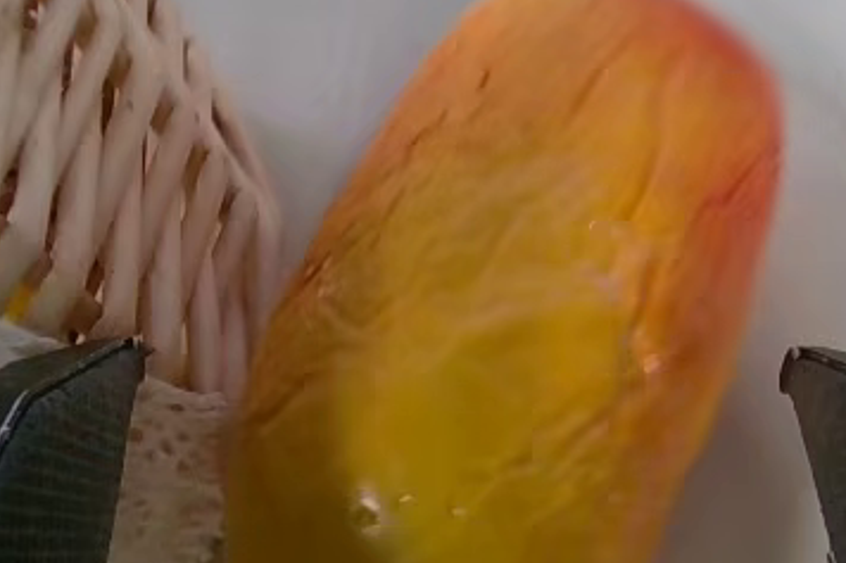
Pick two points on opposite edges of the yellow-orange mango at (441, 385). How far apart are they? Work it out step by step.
Real span: about 4.7 cm
Opposite edges: (274, 314), (681, 487)
Span in the image = sqrt((681 - 274)^2 + (487 - 314)^2) = 442 px
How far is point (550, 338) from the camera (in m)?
0.09
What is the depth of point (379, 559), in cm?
8.8
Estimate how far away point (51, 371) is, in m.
0.08
